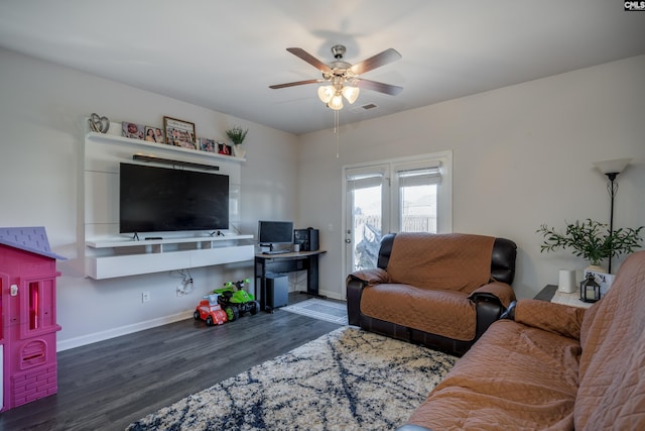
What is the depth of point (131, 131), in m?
3.334
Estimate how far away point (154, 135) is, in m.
3.527
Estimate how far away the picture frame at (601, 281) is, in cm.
231.2
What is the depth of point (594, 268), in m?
2.510
